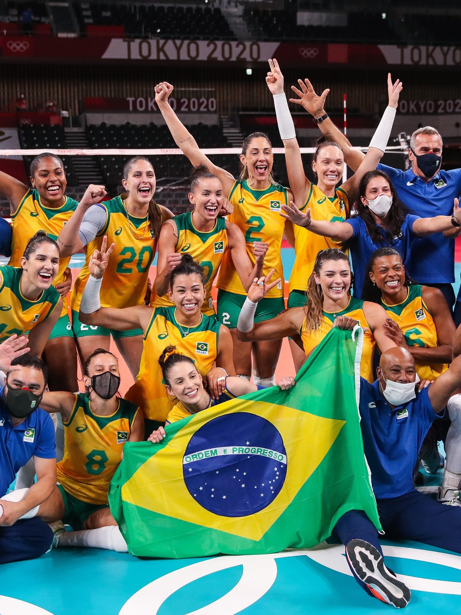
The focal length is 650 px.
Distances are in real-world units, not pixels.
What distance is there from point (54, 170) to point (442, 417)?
3.59 metres

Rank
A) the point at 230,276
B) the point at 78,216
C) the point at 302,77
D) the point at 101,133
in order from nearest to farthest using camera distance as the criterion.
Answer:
the point at 78,216, the point at 230,276, the point at 101,133, the point at 302,77

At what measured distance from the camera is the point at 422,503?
407cm

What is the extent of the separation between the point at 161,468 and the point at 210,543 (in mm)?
546

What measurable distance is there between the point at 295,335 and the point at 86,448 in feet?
6.10

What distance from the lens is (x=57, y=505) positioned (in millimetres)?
4340

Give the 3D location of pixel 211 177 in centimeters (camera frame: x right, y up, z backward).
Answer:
(-15, 103, -518)

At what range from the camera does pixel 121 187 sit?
21.2 m

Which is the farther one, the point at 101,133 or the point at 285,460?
the point at 101,133

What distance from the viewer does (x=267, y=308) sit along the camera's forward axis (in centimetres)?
575

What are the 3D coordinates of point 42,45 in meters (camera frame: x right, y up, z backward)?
(-6.86, 9.55, -23.88)

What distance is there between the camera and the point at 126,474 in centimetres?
414

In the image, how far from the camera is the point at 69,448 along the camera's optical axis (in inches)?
178

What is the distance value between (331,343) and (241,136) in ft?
70.0

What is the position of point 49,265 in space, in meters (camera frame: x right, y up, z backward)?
(-1.24, 0.29, -4.51)

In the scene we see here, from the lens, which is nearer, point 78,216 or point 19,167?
point 78,216

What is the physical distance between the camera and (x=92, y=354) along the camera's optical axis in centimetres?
463

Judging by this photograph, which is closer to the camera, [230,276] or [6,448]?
[6,448]

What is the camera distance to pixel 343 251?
489 centimetres

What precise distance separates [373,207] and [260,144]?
1.08 meters

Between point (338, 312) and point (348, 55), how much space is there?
2402cm

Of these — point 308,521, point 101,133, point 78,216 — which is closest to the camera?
point 308,521

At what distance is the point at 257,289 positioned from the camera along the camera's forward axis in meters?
4.76
